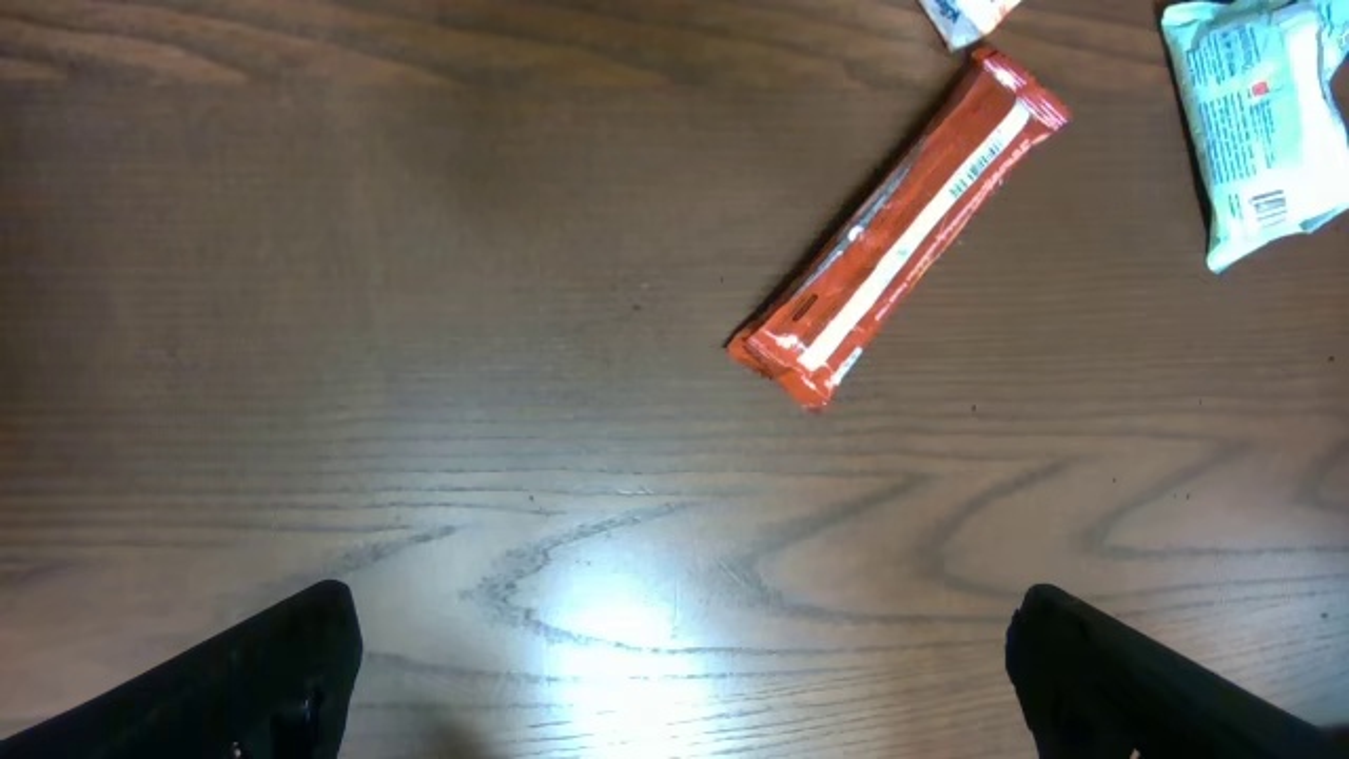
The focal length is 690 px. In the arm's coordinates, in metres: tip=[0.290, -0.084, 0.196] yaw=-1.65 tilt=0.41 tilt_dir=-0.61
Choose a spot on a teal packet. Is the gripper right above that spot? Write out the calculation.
Teal packet: pixel (1257, 49)
Where the gripper would land: (574, 409)
Gap right in the picture ~ 0.329 m
Gap up in the picture ~ 0.173 m
Picture right, in the arm's axes = (cos(yaw), sin(yaw)) = (cos(-1.65), sin(-1.65)) = (-0.079, -0.997)
Picture up, in the arm's axes = (-sin(yaw), cos(yaw)) = (0.997, -0.079)
Move = gap right * picture right + gap up * picture up = 0.329 * (-0.079, -0.997) + 0.173 * (0.997, -0.079) = (0.146, -0.342) m
New position = tip + move = (0.290, -0.084) + (0.146, -0.342) = (0.436, -0.426) m
Length of the move = sqrt(0.146**2 + (-0.342)**2) = 0.372 m
Lined up (within 0.02 m)? 0.372 >= 0.02, so no
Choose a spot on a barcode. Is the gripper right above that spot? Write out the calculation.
Barcode: pixel (1267, 203)
Where the gripper would land: (574, 409)
Gap right in the picture ~ 0.348 m
Gap up in the picture ~ 0.100 m
Picture right, in the arm's axes = (cos(yaw), sin(yaw)) = (cos(-1.65), sin(-1.65)) = (-0.079, -0.997)
Picture up, in the arm's axes = (-sin(yaw), cos(yaw)) = (0.997, -0.079)
Move = gap right * picture right + gap up * picture up = 0.348 * (-0.079, -0.997) + 0.100 * (0.997, -0.079) = (0.072, -0.355) m
New position = tip + move = (0.290, -0.084) + (0.072, -0.355) = (0.362, -0.439) m
Length of the move = sqrt(0.072**2 + (-0.355)**2) = 0.362 m
Lined up (within 0.02 m)? 0.362 >= 0.02, so no
